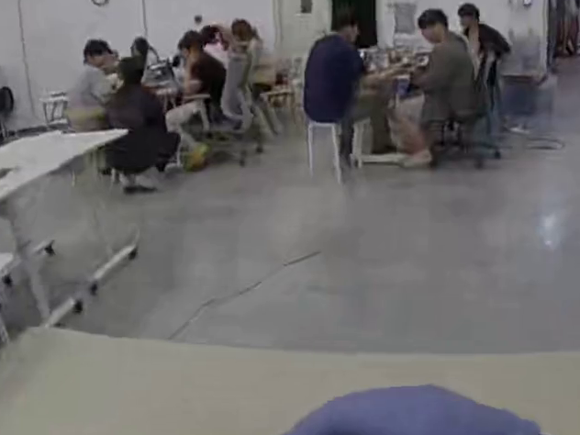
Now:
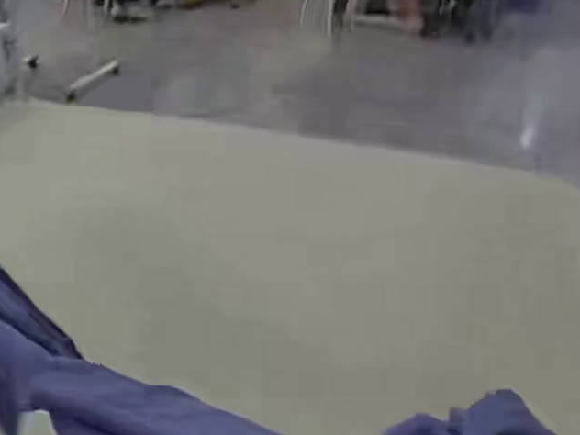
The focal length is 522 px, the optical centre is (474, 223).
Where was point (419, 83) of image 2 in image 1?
[439, 223]
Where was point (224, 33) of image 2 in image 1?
[235, 195]
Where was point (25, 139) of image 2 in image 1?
[53, 381]
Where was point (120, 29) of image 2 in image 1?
[131, 202]
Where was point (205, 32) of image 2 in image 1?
[216, 198]
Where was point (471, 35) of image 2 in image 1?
[479, 156]
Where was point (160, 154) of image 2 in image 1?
[196, 395]
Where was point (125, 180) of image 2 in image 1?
[166, 432]
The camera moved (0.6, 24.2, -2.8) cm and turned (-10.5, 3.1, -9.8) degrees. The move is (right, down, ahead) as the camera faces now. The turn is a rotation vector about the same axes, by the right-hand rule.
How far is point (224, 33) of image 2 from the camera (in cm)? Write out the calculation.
In image 1: (235, 195)
Lens distortion: too large to triangulate
Estimated depth ~ 342.8 cm
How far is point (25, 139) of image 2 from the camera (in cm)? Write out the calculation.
In image 1: (53, 381)
Lens distortion: too large to triangulate
Estimated depth ~ 101.2 cm
